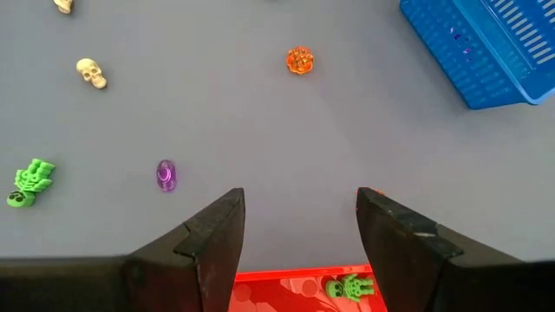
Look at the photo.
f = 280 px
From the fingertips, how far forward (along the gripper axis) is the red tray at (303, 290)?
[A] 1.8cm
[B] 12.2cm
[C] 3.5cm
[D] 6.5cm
[D] 6.5cm
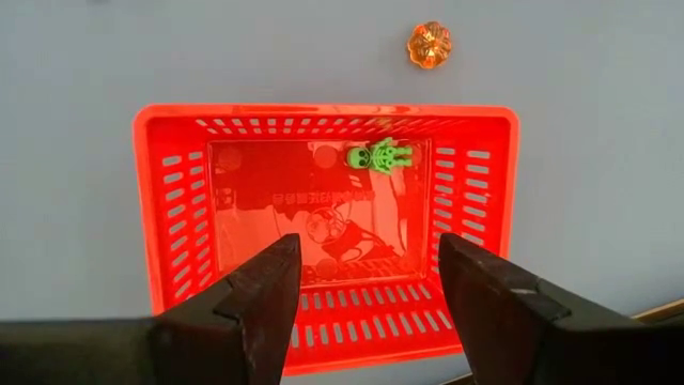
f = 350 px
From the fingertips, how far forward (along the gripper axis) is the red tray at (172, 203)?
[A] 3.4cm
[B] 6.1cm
[A] 3.4cm
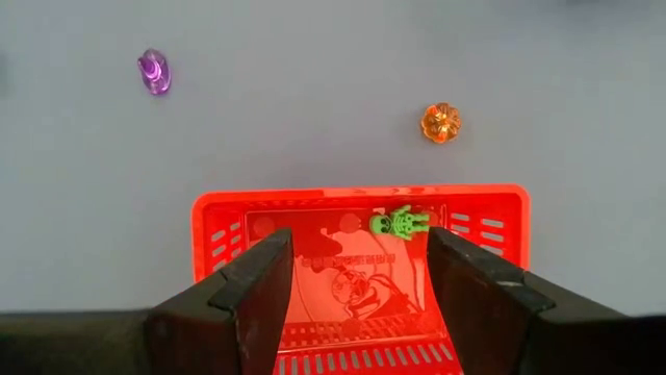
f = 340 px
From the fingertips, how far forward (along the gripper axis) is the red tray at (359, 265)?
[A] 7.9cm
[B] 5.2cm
[A] 7.9cm
